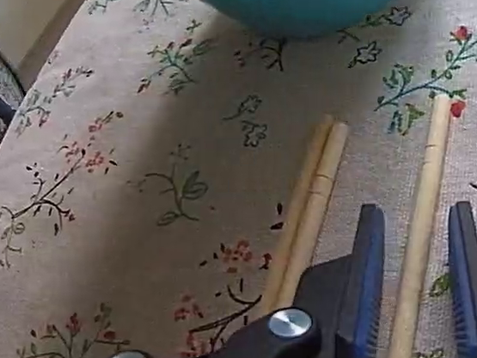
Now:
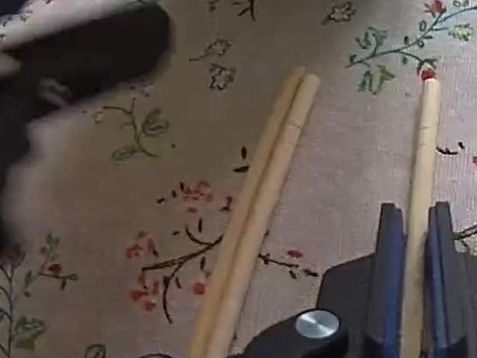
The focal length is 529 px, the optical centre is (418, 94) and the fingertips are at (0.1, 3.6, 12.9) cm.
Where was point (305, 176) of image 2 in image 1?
[339, 227]
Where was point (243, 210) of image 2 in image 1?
[280, 267]
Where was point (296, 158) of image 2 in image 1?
[329, 210]
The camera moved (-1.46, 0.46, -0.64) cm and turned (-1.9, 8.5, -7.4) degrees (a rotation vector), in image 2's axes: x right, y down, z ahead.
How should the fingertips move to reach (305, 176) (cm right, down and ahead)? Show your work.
In image 1: (339, 227)
Lens distortion: small
With the camera's turn undone = (339, 227) rotated by (1.9, -8.5, 7.4) degrees = (241, 196)
Disparity in x = 241 − 305 = -64 px
Pixels from centre = 241 − 418 = -177 px
Depth = (focal length × move right − pixels from centre × move ahead) / disparity = (529 × (-1.46) − (-177) × (-0.64)) / (-64) = (-772.34 − 113.28) / (-64) = -885.62 / (-64) = 13.8 cm
Right of the camera = (x − centre x) × depth / focal length = (305 − 418) × 13.8 / 529 = -2.9 cm
Down from the camera = (y − centre y) × depth / focal length = (176 − 94) × 13.8 / 529 = 2.1 cm
From the fingertips = (right, down, depth) − fingertips = (-2.9, 2.1, 13.8) − (0.1, 3.6, 12.9) = (-3.0, -1.5, 0.9) cm
Between the fingers? maybe
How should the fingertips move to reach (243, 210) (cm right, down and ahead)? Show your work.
In image 1: (280, 267)
Lens distortion: large, but it mostly cancels out here
With the camera's turn undone = (280, 267) rotated by (1.9, -8.5, 7.4) degrees = (173, 232)
Disparity in x = 173 − 243 = -70 px
Pixels from centre = 173 − 418 = -245 px
Depth = (focal length × move right − pixels from centre × move ahead) / disparity = (529 × (-1.46) − (-245) × (-0.64)) / (-70) = (-772.34 − 156.8) / (-70) = -929.14 / (-70) = 13.3 cm
Right of the camera ≈ -4.6 cm
Down from the camera ≈ 3.1 cm
From the fingertips = (right, down, depth) − fingertips = (-4.6, 3.1, 13.3) − (0.1, 3.6, 12.9) = (-4.7, -0.5, 0.4) cm
Between the fingers? maybe
